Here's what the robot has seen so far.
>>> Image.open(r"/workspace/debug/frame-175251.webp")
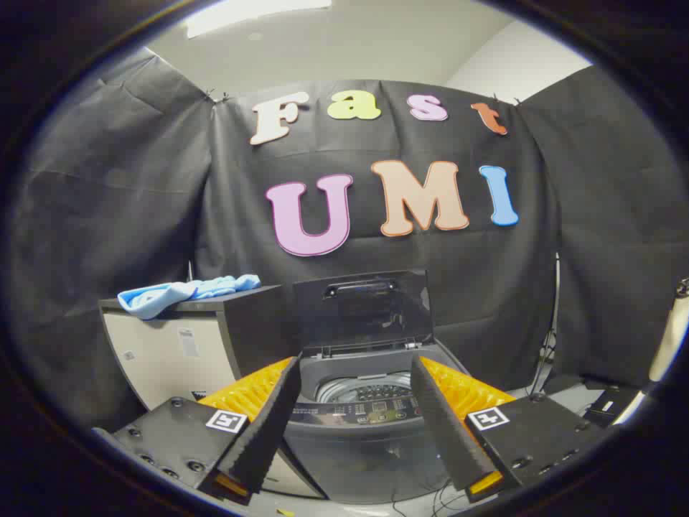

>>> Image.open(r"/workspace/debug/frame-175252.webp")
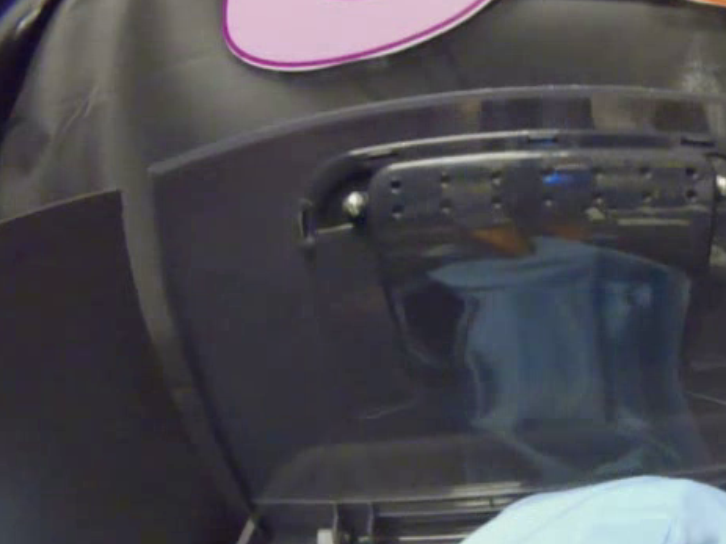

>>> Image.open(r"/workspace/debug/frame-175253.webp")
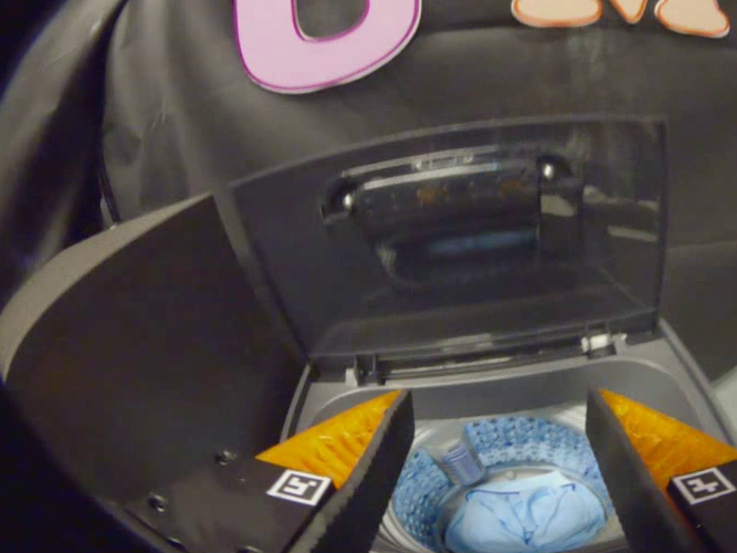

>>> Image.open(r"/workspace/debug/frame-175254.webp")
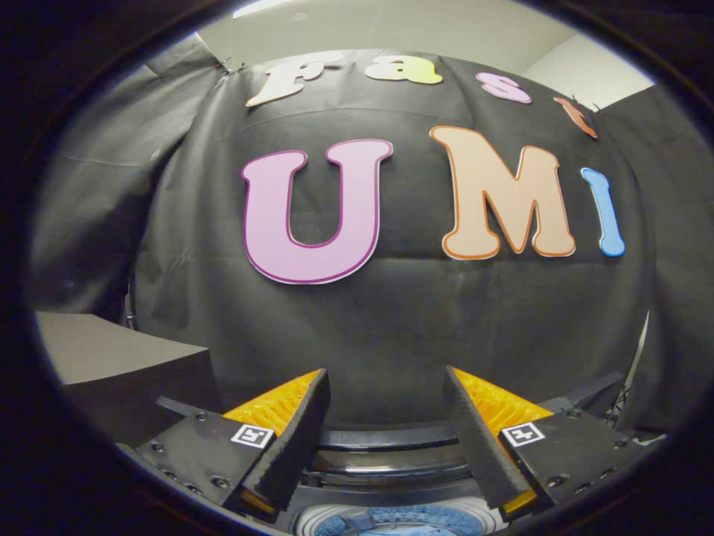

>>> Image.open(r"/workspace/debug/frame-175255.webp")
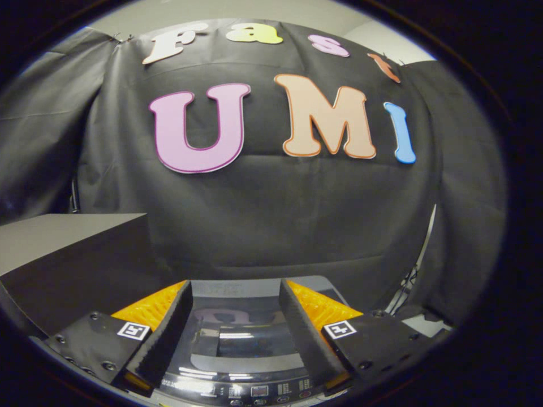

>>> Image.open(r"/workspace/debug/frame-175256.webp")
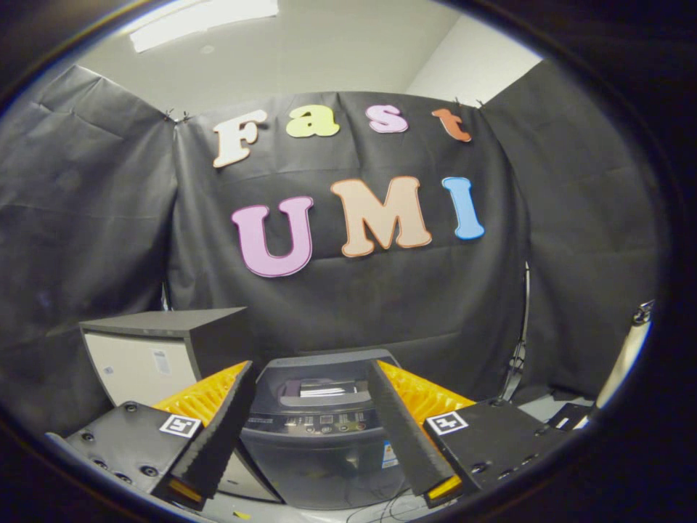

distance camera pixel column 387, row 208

Approx. 0.86 metres

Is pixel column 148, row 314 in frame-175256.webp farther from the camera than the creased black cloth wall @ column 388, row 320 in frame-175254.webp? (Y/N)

Y

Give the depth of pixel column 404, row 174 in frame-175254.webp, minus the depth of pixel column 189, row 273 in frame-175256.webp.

-0.33 metres

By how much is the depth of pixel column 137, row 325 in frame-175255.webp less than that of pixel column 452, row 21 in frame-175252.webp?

0.32 metres

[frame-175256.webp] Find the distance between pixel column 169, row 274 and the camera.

Approx. 0.74 metres

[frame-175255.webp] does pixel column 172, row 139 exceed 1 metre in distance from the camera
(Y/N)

N

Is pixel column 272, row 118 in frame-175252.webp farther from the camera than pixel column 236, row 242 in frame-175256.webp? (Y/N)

N

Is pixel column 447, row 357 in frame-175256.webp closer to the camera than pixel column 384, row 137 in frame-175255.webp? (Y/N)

N

